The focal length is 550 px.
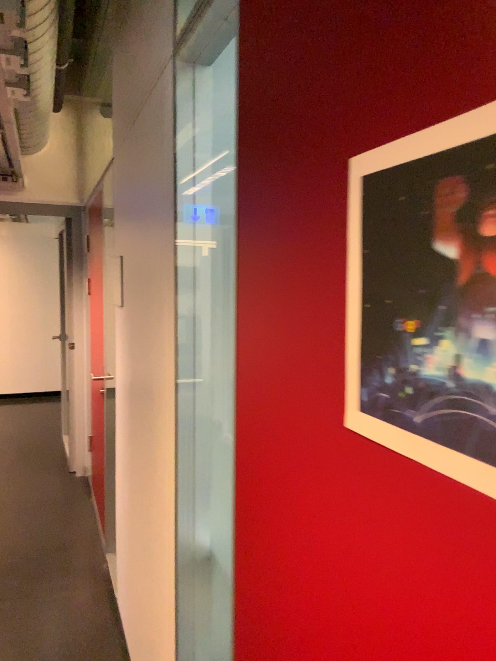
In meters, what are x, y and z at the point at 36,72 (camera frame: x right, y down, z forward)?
(-0.84, -1.00, 2.19)

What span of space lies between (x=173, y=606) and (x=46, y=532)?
2.45m

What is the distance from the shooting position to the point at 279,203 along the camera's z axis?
2.44 ft

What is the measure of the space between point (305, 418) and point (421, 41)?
43cm

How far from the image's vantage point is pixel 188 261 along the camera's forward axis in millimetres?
1342

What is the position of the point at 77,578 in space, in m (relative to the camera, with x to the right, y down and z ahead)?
(-0.91, 1.37, 2.94)

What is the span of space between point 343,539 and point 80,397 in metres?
3.95

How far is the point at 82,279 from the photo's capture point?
165 inches

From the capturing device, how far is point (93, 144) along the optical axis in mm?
4207

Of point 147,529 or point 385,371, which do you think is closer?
point 385,371

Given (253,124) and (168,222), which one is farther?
(168,222)

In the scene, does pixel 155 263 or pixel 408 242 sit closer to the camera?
pixel 408 242

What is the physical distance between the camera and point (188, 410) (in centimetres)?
136

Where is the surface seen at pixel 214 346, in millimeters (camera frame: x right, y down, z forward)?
(-80, 56, 1354)

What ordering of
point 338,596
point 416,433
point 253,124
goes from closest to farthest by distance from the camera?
1. point 416,433
2. point 338,596
3. point 253,124

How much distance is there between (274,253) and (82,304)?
376 cm

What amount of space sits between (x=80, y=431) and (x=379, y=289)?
13.5ft

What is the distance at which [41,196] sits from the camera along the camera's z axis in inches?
163

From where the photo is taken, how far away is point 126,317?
1835mm

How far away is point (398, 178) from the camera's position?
0.49 m

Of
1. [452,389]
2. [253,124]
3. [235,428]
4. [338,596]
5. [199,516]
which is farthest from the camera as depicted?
[199,516]

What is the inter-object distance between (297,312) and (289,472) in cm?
21

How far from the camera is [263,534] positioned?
32.4 inches
